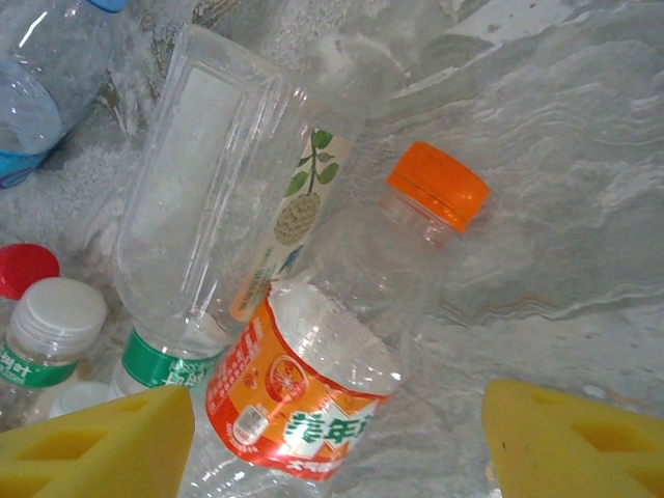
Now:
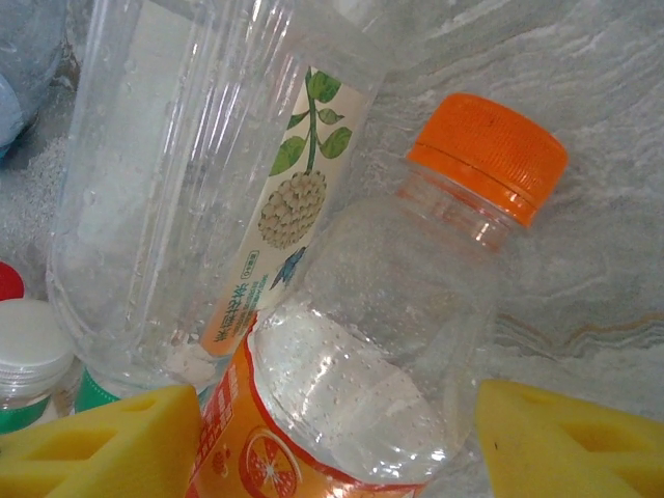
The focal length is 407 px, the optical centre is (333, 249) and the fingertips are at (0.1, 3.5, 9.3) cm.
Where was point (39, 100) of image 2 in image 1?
[81, 114]
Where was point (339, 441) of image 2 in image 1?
[332, 364]
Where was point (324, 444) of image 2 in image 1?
[323, 365]
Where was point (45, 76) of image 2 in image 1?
[90, 96]
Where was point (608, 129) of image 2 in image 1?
[504, 171]
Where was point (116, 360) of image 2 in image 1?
[166, 321]
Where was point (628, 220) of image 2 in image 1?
[514, 232]
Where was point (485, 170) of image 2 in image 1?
[434, 195]
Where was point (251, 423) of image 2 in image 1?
[275, 352]
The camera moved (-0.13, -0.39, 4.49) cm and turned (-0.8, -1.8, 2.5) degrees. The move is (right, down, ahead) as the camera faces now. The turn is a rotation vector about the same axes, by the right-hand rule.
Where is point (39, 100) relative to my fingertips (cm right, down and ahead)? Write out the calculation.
In image 1: (81, 114)
Lens distortion: small
Corrected for the turn = (81, 114) rotated by (0.8, 1.8, -2.5) degrees = (92, 121)
Disparity in x = 92 − 39 = 53 px
Pixels from centre = 92 − 333 = -241 px
Depth = (focal length × move right − pixels from centre × move ahead) ÷ disparity = (407 × (-0.13) − (-241) × 4.49) ÷ 53 = (-52.91 − (-1082.09)) ÷ 53 = 1029.18 ÷ 53 = 19.4 cm
Right of the camera ≈ -14.2 cm
Down from the camera ≈ -7.2 cm
From the fingertips = (right, down, depth) − fingertips = (-14.2, -7.2, 19.4) − (0.1, 3.5, 9.3) = (-14.3, -10.7, 10.1) cm
Between the fingers? no
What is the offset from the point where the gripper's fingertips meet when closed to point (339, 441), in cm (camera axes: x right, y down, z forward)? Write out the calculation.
In image 1: (332, 364)
Lens distortion: small
Corrected for the turn = (332, 364) rotated by (0.8, 1.8, -2.5) degrees = (350, 358)
Disparity in y = 358 − 441 = -83 px
Pixels from centre = 358 − 249 = 109 px
Depth = (focal length × move down − pixels from centre × move ahead) ÷ disparity = (407 × (-0.39) − 109 × 4.49) ÷ (-83) = (-158.73 − 489.41) ÷ (-83) = -648.14 ÷ (-83) = 7.8 cm
Right of the camera = (x − centre x) × depth ÷ focal length = (339 − 333) × 7.8 ÷ 407 = 0.1 cm
Down from the camera = (y − centre y) × depth ÷ focal length = (441 − 249) × 7.8 ÷ 407 = 3.7 cm
From the fingertips = (right, down, depth) − fingertips = (0.1, 3.7, 7.8) − (0.1, 3.5, 9.3) = (0.0, 0.2, -1.5) cm
Between the fingers? yes
